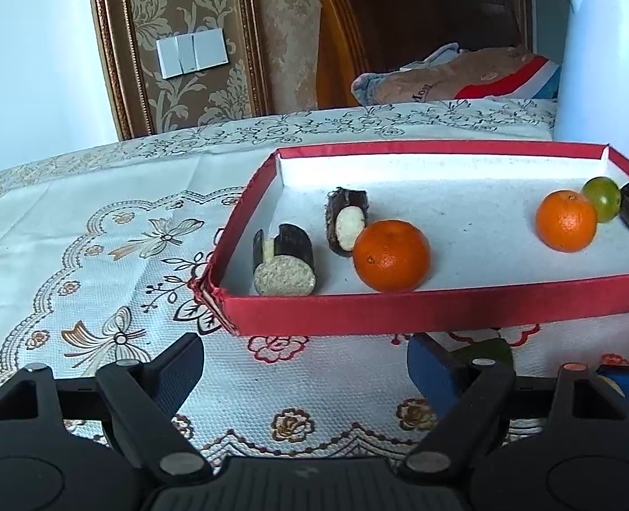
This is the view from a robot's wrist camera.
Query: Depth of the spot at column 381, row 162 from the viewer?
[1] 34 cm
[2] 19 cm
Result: [1]
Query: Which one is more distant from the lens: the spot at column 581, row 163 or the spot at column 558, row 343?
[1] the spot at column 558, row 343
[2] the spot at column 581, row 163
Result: [2]
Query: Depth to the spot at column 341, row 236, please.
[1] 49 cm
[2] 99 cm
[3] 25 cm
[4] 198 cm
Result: [3]
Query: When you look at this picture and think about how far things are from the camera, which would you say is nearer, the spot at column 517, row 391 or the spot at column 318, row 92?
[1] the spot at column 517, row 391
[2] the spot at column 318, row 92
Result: [1]
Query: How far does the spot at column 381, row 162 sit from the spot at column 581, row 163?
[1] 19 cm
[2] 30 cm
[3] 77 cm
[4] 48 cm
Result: [1]
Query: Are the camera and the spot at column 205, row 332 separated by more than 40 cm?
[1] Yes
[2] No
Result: [2]
